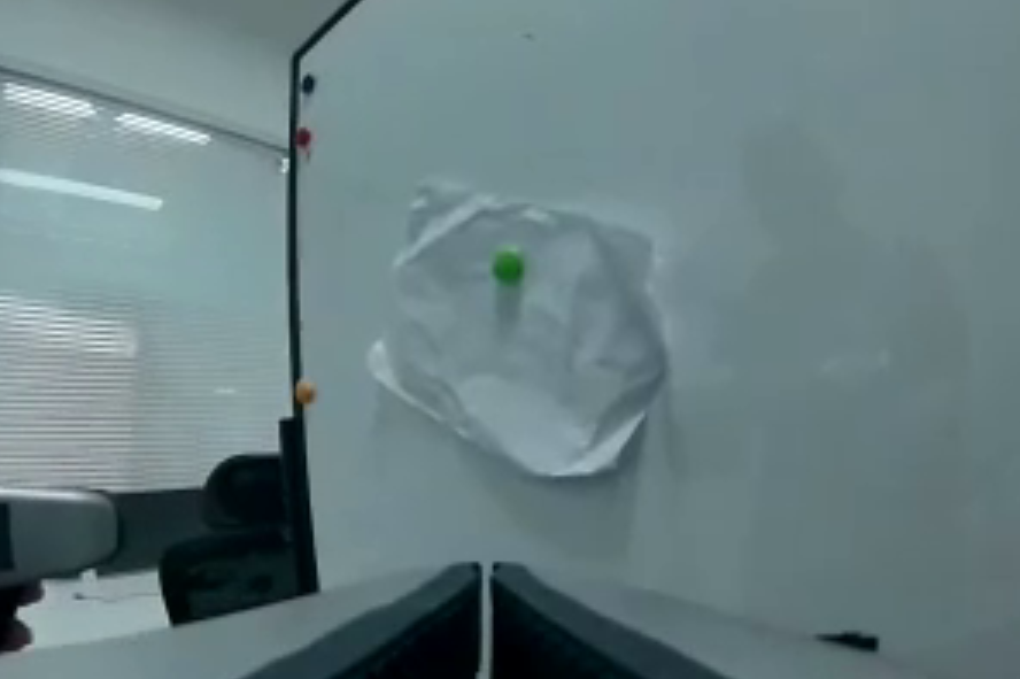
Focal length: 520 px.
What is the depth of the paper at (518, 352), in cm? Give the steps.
True span ~ 21.4 cm
Opposite edges: (486, 448), (567, 206)
Span in pixels = sqrt((567 - 486)**2 + (448 - 206)**2) = 255 px
Distance = focal length * true span / span in pixels = 520 * 21.4 / 255 = 43.6 cm
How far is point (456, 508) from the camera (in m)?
0.456
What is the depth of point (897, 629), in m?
0.230
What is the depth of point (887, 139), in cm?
26.6
